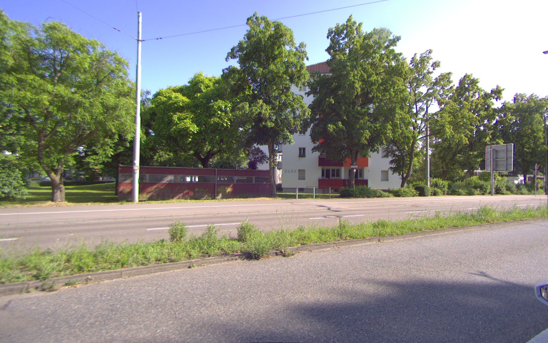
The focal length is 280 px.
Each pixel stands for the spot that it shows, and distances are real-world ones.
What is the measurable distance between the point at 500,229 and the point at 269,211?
8.15 metres

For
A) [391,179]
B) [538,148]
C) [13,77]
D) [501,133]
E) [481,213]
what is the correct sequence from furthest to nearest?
[501,133] → [538,148] → [391,179] → [13,77] → [481,213]

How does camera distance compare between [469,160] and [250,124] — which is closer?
[250,124]

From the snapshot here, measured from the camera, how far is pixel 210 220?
9.38m

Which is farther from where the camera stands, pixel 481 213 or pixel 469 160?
pixel 469 160

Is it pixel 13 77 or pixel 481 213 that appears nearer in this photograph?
pixel 481 213

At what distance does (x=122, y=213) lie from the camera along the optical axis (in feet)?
35.3

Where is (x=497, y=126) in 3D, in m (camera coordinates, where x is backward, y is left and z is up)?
(-41.23, -32.44, 6.63)

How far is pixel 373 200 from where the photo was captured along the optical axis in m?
20.2

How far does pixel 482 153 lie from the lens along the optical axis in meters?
39.7

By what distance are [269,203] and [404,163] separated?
1836 centimetres

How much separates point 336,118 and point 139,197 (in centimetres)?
1507

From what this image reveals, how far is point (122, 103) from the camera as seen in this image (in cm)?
1435

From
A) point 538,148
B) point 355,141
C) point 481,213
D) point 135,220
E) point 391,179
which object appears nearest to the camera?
point 135,220

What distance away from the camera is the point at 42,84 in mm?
12219

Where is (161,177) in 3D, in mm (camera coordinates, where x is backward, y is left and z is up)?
(-23642, 9670, -336)

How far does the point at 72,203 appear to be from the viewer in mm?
12939

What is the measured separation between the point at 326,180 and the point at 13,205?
2830 centimetres

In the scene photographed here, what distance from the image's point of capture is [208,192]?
20.8m

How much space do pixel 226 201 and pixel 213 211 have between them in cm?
392

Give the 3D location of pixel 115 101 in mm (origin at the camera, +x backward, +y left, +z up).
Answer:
(-13553, 7734, 3334)

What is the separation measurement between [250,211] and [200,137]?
20053 mm

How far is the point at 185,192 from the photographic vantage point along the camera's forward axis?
19.9 m
